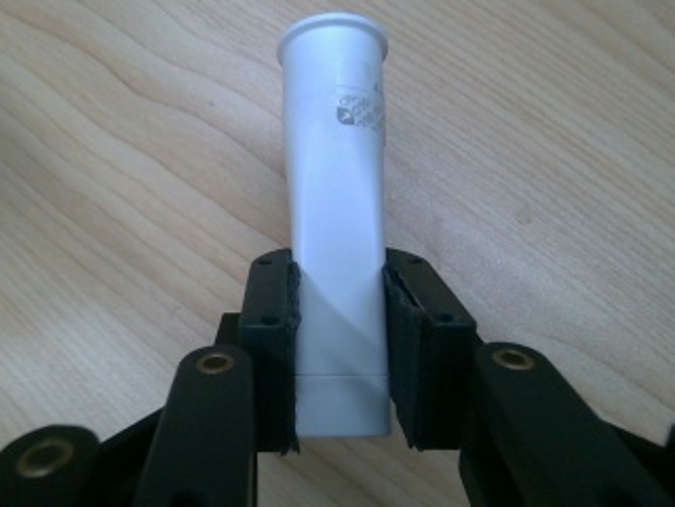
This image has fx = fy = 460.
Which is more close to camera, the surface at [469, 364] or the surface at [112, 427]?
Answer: The surface at [469, 364]
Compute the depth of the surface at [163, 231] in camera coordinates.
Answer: Approx. 12.9 cm
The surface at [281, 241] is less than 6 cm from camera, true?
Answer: No
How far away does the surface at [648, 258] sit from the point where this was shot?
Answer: Approx. 13.9 cm
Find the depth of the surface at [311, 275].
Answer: Approx. 8.1 cm
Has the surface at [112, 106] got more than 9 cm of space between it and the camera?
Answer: Yes
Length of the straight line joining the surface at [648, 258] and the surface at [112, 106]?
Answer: Approx. 16.6 cm
